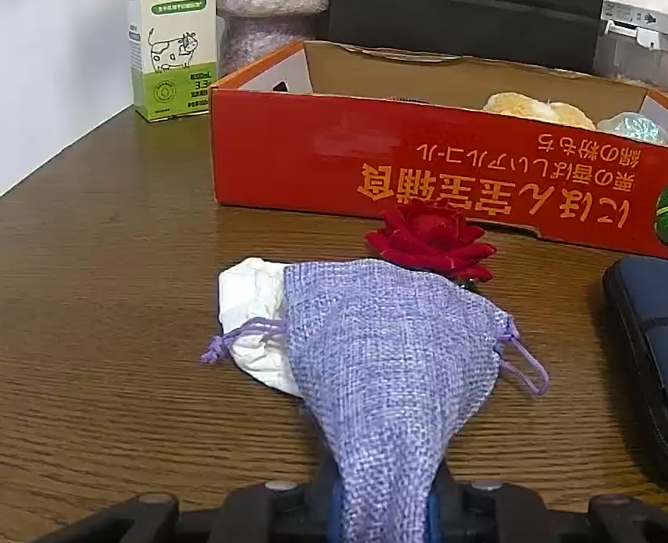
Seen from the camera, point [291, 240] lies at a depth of 0.301m.
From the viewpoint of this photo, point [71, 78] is 0.660m away.
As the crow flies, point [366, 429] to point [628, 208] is 0.235m.
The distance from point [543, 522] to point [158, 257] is 0.240m.
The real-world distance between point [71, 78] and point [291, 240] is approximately 0.532m.
